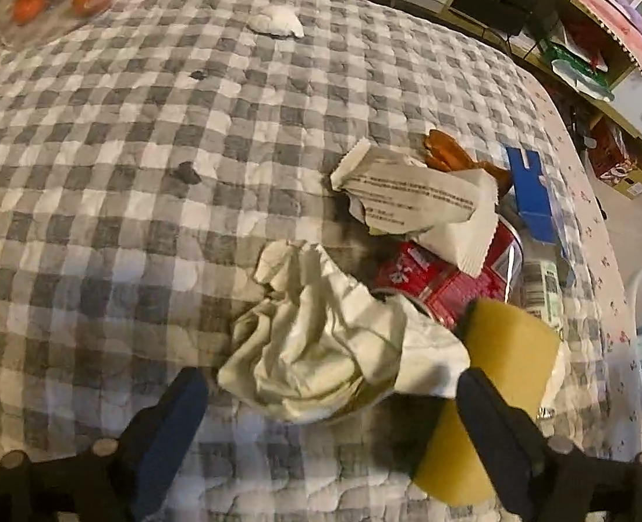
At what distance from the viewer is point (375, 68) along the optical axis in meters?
0.270

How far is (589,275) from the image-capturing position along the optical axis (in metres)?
0.242

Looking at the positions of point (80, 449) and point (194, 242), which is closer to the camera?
point (80, 449)

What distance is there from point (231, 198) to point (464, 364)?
0.462ft

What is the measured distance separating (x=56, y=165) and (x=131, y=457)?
18.5 cm

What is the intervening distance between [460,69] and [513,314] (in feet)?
0.946

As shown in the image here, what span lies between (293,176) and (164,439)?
0.162 m

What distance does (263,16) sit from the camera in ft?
0.788

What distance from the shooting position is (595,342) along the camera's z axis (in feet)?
0.710

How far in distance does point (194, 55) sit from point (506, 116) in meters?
0.281

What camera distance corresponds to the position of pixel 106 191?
0.167 meters

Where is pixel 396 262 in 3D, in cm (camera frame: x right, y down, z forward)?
(3.4, 0.0, 16.1)

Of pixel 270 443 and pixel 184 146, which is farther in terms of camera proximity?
pixel 184 146

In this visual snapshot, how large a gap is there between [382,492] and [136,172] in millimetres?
210

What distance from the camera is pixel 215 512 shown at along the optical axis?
12.4 centimetres

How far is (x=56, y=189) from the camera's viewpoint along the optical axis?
16.0cm

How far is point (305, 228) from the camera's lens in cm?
19.2

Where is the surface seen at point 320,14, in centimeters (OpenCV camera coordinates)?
(-0.2, -23.6, 28.5)

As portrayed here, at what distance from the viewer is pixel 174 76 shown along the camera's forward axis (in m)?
0.209

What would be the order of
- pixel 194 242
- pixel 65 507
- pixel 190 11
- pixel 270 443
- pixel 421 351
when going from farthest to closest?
1. pixel 190 11
2. pixel 194 242
3. pixel 270 443
4. pixel 421 351
5. pixel 65 507

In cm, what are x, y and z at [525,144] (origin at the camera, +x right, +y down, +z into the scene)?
(19.1, -11.1, 28.4)

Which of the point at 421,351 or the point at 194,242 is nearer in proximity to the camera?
the point at 421,351

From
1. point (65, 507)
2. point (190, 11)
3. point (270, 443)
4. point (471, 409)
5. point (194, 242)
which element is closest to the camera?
point (65, 507)
